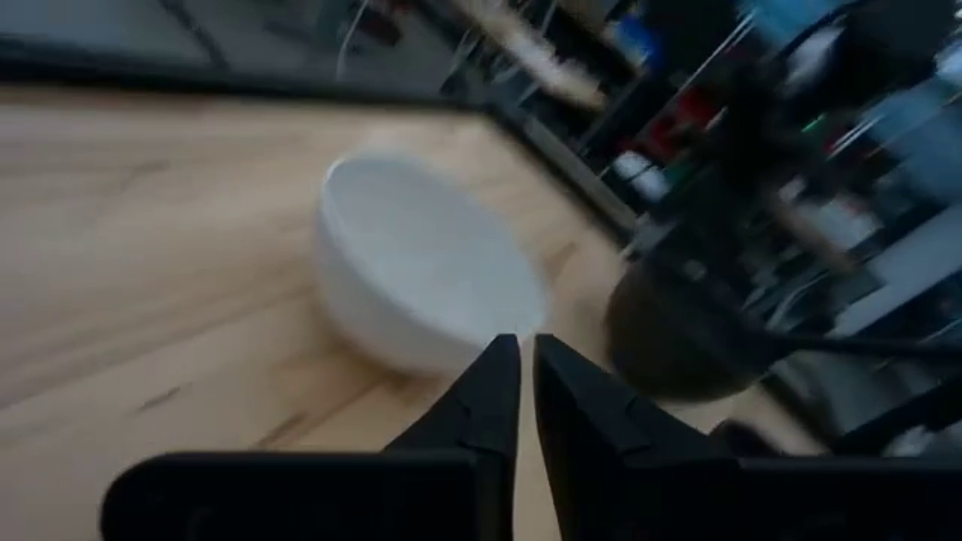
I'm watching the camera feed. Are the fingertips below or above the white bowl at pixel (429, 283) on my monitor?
below

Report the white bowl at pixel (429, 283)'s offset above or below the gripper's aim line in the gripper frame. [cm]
down: 6.5

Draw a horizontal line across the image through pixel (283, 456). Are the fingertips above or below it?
above

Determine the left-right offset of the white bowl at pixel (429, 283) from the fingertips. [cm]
left: 4.9

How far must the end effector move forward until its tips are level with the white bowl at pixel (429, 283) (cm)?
21.8

